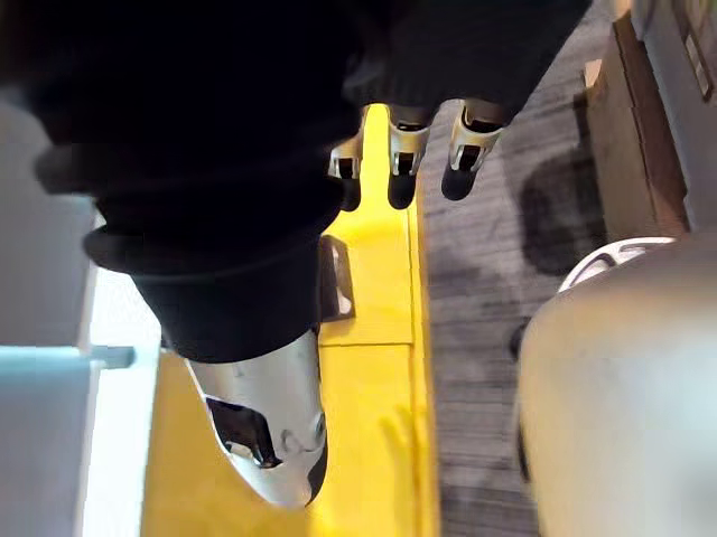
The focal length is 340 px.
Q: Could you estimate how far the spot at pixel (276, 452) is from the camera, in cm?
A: 7.0 cm
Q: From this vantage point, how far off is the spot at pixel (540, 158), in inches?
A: 22.5 in
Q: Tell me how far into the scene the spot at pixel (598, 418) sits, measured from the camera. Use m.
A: 0.075 m
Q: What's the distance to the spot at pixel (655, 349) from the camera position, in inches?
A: 2.8 in
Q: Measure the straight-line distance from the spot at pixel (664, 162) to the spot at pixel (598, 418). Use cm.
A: 41.1 cm
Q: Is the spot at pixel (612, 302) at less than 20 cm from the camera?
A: yes
